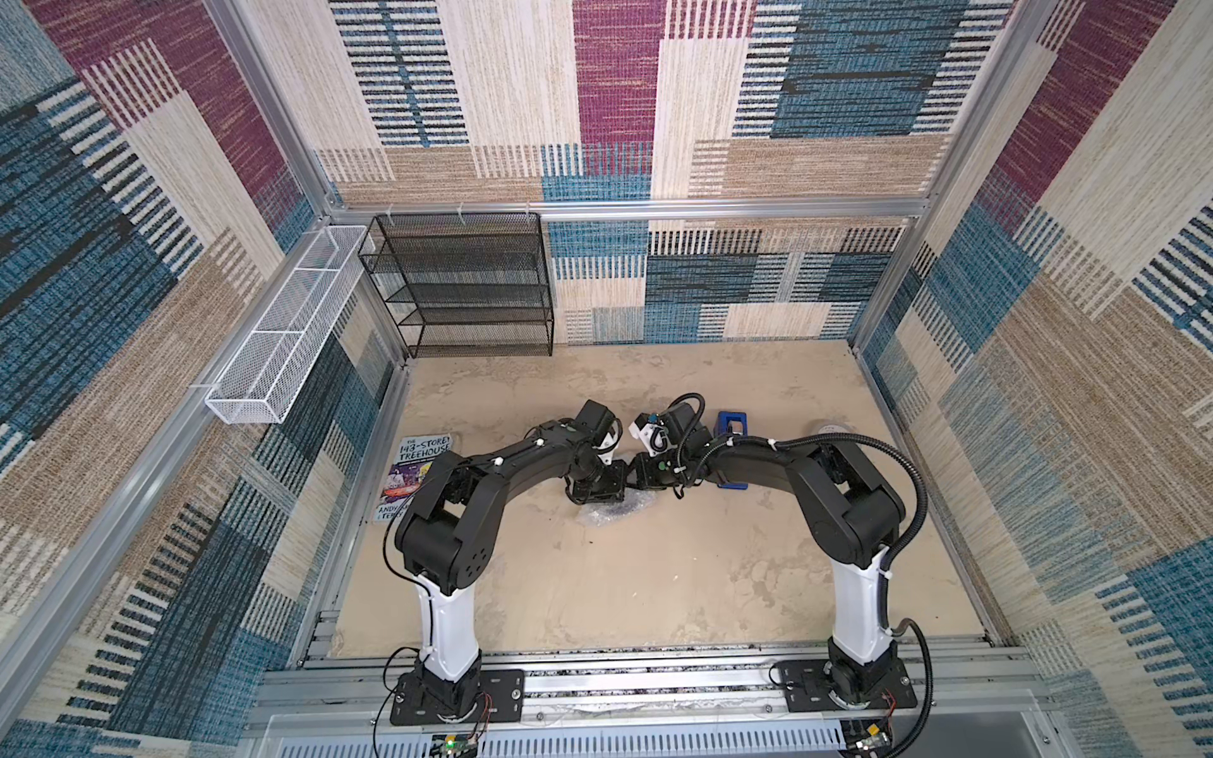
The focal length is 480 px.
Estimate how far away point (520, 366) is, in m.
1.200
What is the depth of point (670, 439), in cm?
84.0
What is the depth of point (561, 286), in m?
1.134
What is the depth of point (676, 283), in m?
1.134
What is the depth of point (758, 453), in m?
0.657
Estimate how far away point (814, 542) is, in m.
0.578
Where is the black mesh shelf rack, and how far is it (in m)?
(475, 284), 1.126 m
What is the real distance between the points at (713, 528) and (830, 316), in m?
0.645
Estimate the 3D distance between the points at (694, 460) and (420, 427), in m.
0.657
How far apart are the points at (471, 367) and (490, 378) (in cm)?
7.1
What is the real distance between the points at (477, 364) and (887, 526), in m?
0.956
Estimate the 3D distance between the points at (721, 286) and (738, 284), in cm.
4.1
